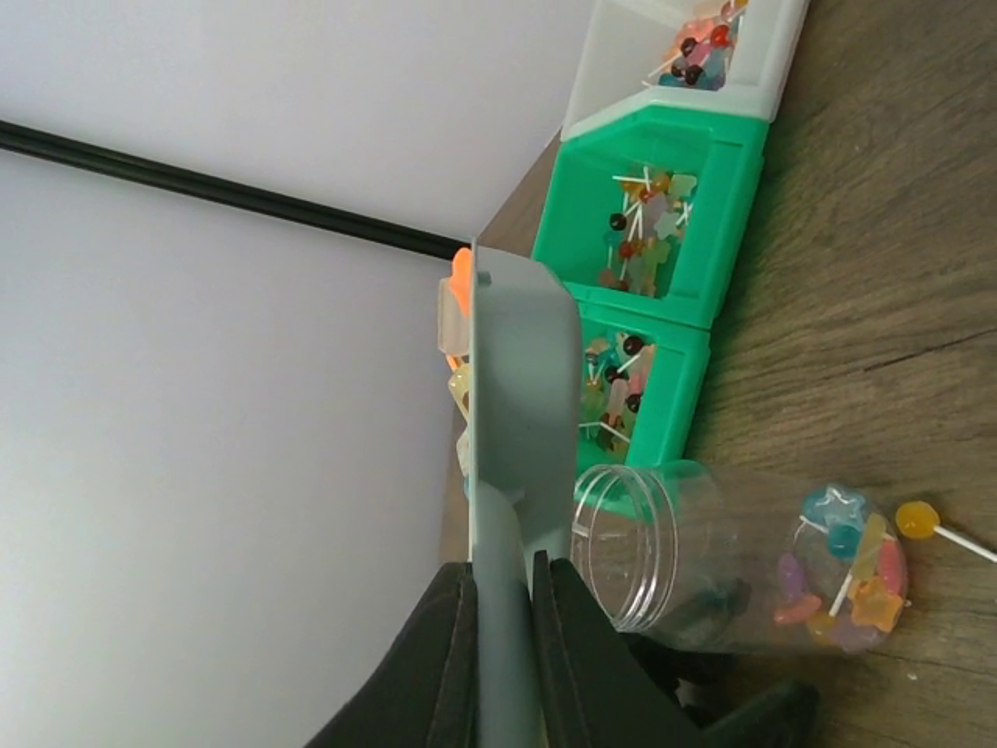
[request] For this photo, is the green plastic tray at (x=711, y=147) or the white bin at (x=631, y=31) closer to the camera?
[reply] The green plastic tray
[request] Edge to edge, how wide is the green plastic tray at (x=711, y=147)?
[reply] 11.9 centimetres
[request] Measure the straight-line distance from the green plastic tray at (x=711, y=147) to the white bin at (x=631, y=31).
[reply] 18.7 centimetres
